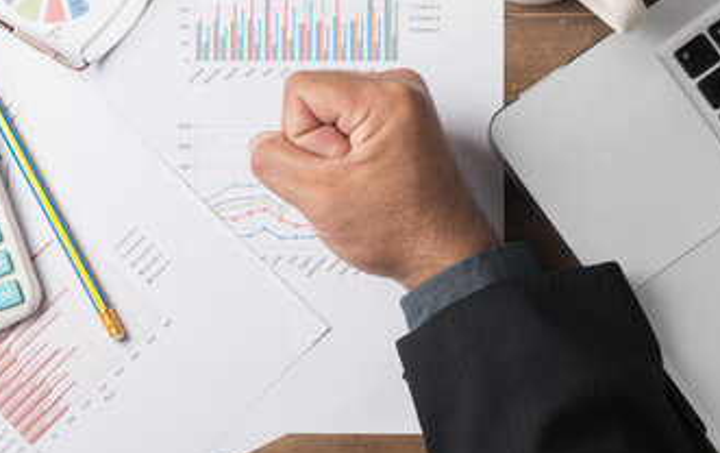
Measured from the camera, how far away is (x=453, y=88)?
0.66 metres

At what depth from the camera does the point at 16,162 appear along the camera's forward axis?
665 mm

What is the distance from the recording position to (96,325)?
66 centimetres

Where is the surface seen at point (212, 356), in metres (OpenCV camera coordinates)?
(-0.10, 0.09, 0.66)

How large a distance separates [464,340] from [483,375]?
2 cm

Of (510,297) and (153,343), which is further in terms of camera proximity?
(153,343)

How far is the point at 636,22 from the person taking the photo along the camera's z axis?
0.57 meters

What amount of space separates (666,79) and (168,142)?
33cm

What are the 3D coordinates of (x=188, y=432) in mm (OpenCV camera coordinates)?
(-115, 138, 655)

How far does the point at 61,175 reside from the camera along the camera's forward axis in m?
0.67

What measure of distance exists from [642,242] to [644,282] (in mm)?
24

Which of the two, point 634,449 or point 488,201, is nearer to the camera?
point 634,449

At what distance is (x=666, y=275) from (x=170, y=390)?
333 mm

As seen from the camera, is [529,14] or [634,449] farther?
[529,14]

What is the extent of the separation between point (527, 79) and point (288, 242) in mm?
197

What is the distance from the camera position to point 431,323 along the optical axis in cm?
56

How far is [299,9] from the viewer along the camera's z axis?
0.66 m

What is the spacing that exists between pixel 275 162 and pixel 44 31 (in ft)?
0.69

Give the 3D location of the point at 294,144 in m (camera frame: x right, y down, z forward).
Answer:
(-0.04, -0.05, 0.60)

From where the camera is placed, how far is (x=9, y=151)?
26.2 inches

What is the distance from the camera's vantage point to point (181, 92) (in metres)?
0.67
